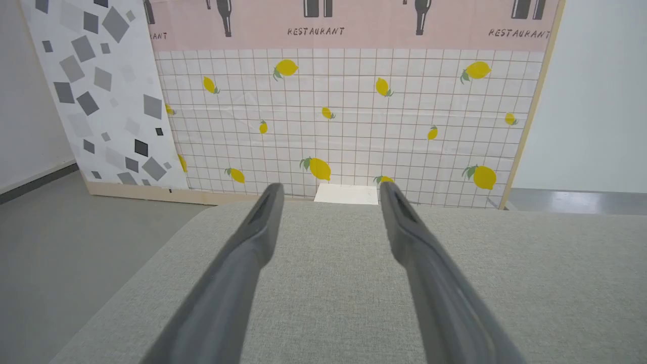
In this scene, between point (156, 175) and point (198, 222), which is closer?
point (198, 222)

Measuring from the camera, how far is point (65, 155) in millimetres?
1389

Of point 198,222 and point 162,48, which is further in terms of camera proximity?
point 162,48

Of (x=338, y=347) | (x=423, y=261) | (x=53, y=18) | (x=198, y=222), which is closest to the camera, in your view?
(x=423, y=261)

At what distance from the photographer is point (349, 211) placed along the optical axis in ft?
1.36

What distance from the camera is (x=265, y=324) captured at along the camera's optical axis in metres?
0.23

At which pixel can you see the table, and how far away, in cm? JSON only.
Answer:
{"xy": [328, 303], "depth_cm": 25.0}

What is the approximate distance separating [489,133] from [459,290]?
0.91m

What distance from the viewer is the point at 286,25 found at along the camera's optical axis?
760mm

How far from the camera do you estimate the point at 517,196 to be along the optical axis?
39.96 inches

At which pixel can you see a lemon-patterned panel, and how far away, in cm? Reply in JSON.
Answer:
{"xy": [344, 111], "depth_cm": 84.7}

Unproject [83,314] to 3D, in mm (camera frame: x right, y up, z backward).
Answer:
(-667, -398, -663)

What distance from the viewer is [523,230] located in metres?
0.35

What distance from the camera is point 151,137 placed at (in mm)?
993

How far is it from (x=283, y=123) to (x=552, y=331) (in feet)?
2.72

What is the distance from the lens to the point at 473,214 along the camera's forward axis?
395mm

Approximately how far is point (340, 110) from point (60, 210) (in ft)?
4.54

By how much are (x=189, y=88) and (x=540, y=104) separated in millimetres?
1293

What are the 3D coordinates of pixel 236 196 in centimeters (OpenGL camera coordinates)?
(-35.8, -9.9, -106.1)
